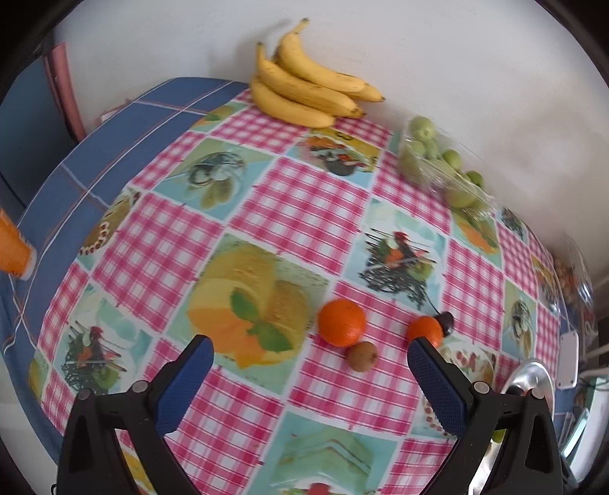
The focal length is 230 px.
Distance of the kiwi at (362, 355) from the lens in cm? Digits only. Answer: 17.2
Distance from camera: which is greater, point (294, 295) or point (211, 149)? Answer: point (211, 149)
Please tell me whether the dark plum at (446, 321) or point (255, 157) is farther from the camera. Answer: point (255, 157)
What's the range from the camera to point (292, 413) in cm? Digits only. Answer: 16.3
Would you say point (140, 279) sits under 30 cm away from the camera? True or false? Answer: true
